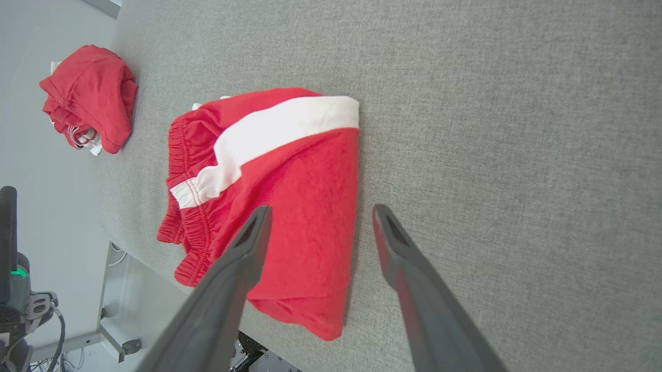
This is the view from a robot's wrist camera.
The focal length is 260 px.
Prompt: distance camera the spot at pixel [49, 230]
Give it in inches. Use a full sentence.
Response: In camera coordinates, the spot at pixel [49, 230] has a depth of 27.4 in.

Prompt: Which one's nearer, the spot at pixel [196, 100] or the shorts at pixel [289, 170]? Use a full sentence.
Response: Checking the spot at pixel [196, 100] against the shorts at pixel [289, 170], the one with less depth is the shorts at pixel [289, 170].

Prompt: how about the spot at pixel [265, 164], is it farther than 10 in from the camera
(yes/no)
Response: no

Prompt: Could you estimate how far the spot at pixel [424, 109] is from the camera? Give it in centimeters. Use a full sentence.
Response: Relative to the camera, the spot at pixel [424, 109] sits at a depth of 15.3 cm.

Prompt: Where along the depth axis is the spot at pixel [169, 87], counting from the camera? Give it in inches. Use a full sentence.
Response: Seen from the camera, the spot at pixel [169, 87] lies at a depth of 11.3 in.

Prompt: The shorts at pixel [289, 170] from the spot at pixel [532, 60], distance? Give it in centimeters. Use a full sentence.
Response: From the shorts at pixel [289, 170] to the spot at pixel [532, 60] it is 14.8 cm.

